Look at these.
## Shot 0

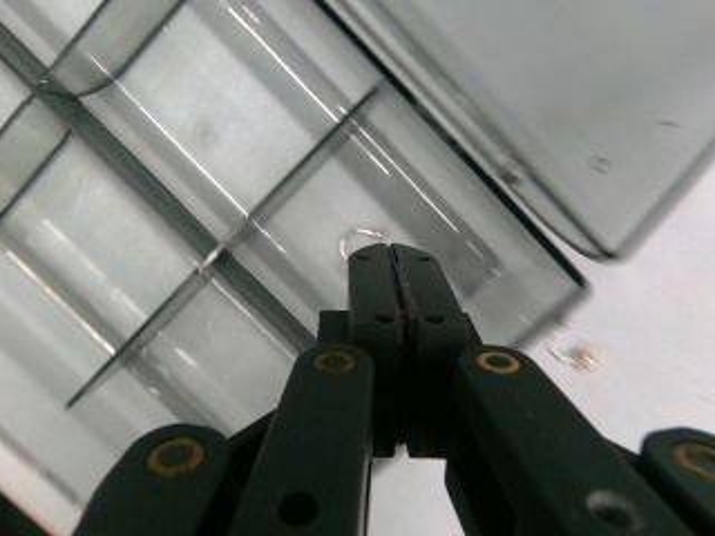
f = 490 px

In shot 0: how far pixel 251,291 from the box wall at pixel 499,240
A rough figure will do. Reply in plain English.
About 75 mm apart.
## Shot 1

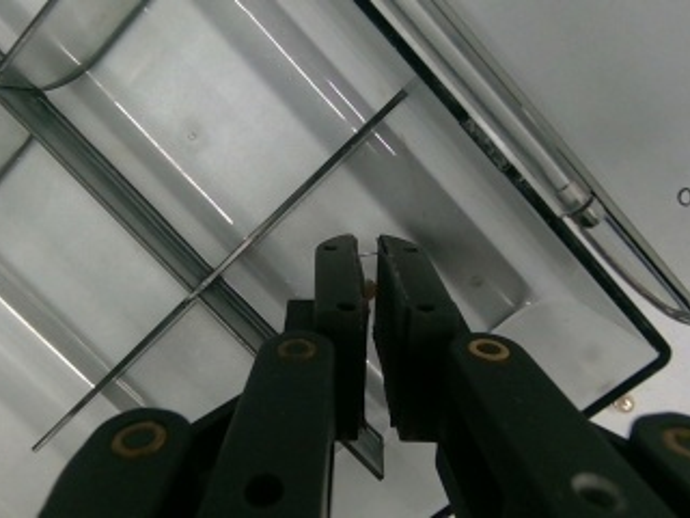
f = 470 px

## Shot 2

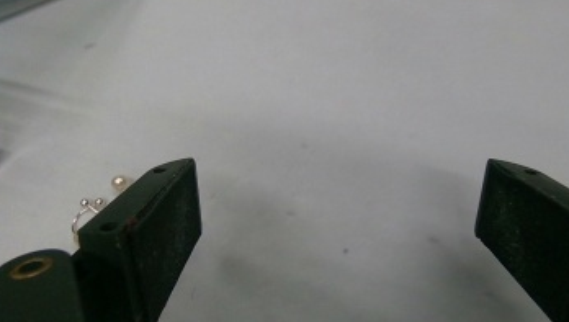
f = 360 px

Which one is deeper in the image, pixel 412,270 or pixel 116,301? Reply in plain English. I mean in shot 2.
I think pixel 412,270.
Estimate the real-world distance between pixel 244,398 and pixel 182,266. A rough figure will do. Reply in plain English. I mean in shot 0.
roughly 46 mm
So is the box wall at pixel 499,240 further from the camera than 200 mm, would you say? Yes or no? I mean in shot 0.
No.
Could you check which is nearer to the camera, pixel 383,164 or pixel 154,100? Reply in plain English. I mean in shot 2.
Pixel 383,164, I think.
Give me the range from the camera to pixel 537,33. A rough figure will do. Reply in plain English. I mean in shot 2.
Looks like 163 mm.
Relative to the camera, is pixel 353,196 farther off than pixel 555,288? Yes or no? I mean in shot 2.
Yes.
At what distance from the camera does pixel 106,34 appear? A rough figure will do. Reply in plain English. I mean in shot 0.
Looks like 130 mm.
